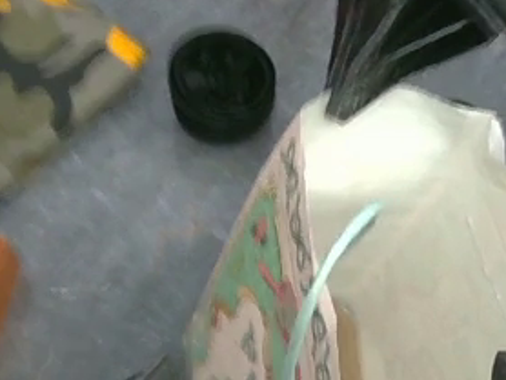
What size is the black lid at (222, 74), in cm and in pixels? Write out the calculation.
Real size ≈ 9.4 cm
Opposite edges: (222, 31), (222, 140)
Size in the image = 140 - 31 = 109 px
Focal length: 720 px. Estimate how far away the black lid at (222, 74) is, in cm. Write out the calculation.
Depth = focal length · real size / size in the image = 720 · 9.4 / 109 = 62.1 cm
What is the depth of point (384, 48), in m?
0.29
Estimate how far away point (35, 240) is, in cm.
56.0
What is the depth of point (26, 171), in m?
0.58
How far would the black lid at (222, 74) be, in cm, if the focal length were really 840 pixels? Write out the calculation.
Depth = focal length · real size / size in the image = 840 · 9.4 / 109 = 72.4 cm
